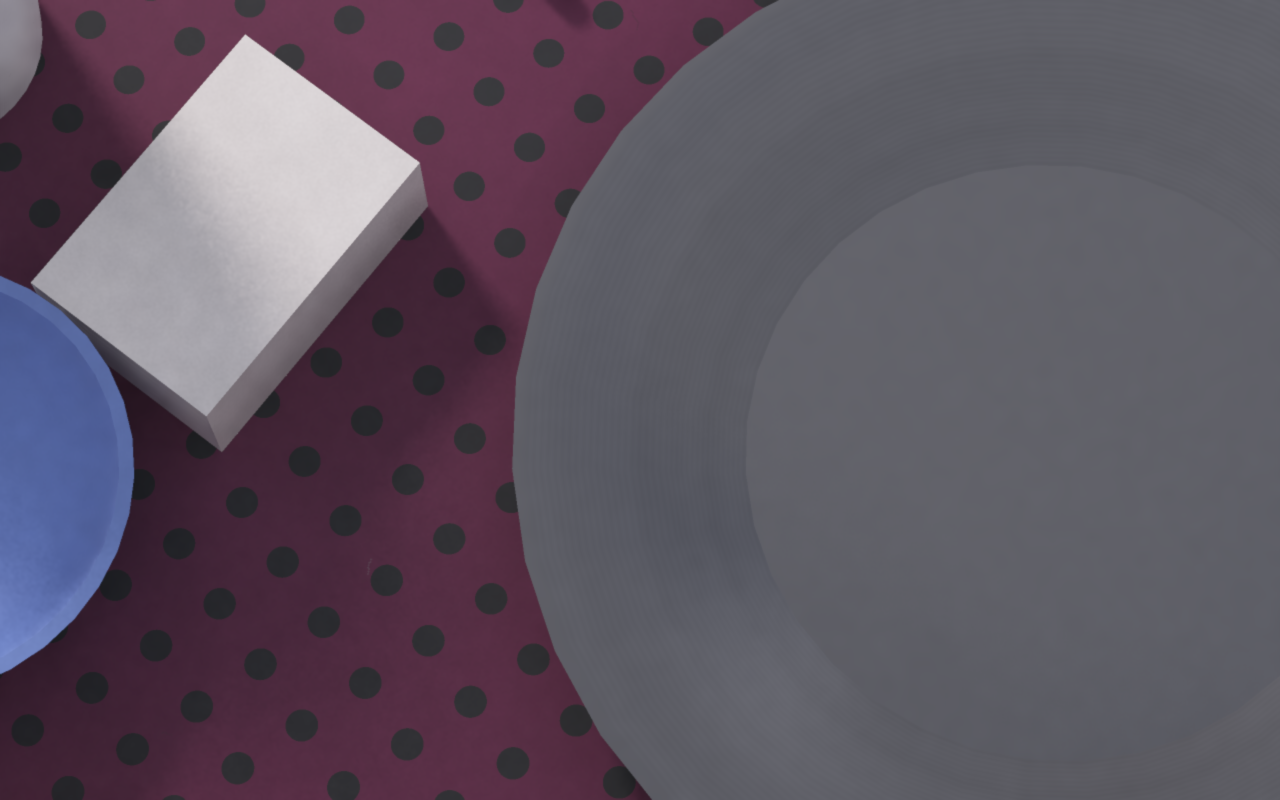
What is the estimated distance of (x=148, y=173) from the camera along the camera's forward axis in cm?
75.1

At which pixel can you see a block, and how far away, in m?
(234, 241), 0.746 m

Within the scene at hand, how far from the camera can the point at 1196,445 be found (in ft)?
2.475

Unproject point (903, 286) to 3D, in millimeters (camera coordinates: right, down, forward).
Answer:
(55, -24, 765)

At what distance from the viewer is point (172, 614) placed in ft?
2.462

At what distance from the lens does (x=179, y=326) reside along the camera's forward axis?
2.431 feet

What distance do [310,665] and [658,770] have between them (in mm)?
77

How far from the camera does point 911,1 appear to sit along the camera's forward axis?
771mm

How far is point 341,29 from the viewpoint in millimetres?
787

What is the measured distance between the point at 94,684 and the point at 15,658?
0.027m

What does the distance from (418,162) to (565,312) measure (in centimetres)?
4.3

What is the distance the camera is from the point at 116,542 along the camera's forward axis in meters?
0.729

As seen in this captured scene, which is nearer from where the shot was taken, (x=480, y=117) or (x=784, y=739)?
(x=784, y=739)

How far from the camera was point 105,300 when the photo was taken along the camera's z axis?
74.3 centimetres

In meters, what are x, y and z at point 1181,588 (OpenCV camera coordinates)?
(0.110, 0.038, 0.746)

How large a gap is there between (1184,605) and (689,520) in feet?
0.334
